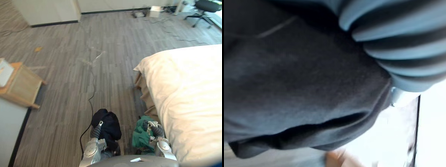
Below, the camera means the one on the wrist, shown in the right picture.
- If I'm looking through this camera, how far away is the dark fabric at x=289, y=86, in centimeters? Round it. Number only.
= 7
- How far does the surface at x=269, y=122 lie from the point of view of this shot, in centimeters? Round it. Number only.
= 7
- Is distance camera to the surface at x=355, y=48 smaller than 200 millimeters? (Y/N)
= Y
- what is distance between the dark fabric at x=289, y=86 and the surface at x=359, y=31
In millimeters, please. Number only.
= 51
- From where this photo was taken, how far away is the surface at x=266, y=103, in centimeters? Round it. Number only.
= 6
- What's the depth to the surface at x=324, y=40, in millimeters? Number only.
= 74
